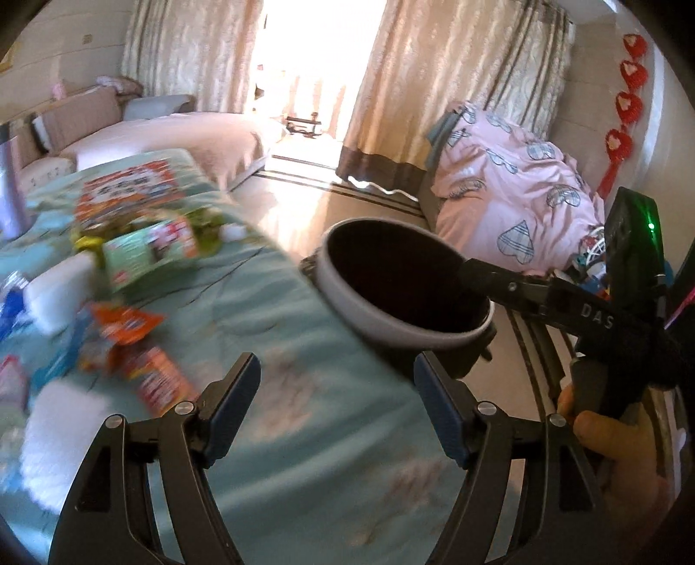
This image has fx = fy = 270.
The surface at (x=461, y=434) is at a depth of 2.5 inches.
The camera is separated from the surface at (x=281, y=494) by 4.7 inches.
Of the surface at (x=510, y=335) and the surface at (x=302, y=476), the camera is farther from the surface at (x=510, y=335).
